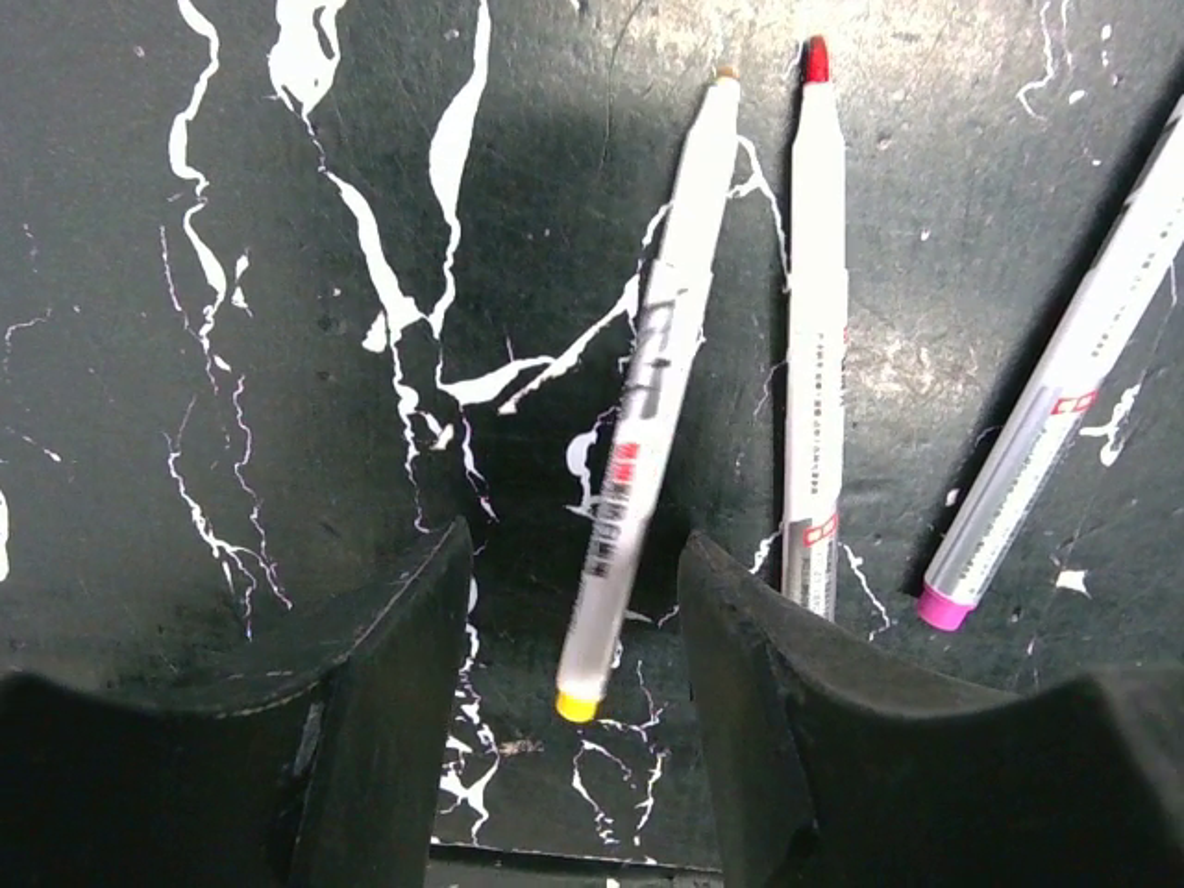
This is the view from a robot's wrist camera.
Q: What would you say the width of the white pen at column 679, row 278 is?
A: The width across the white pen at column 679, row 278 works out to 0.4 in.
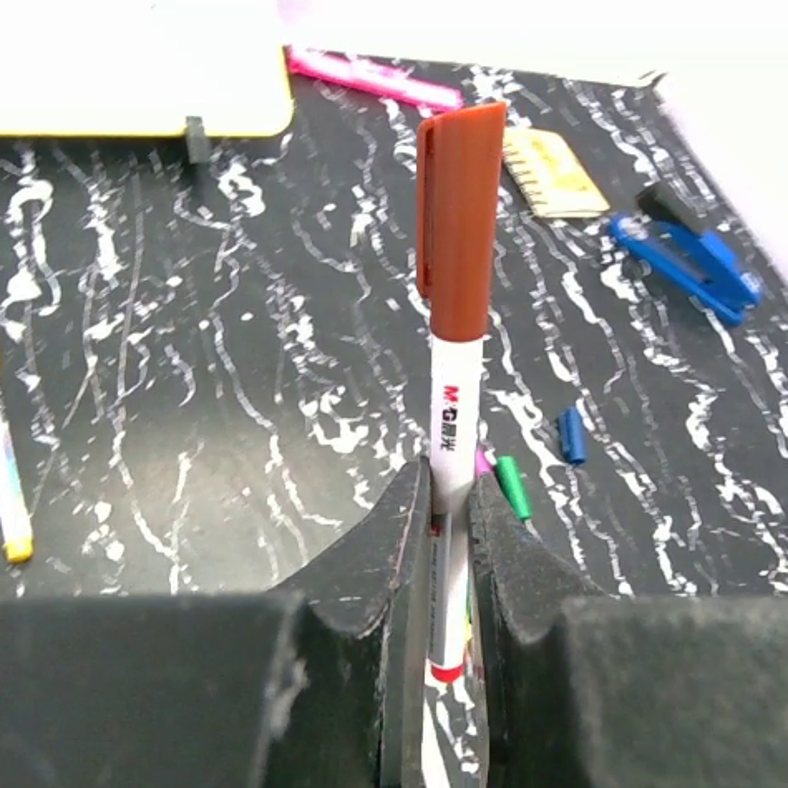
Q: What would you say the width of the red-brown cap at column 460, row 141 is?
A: The width across the red-brown cap at column 460, row 141 works out to 0.6 in.
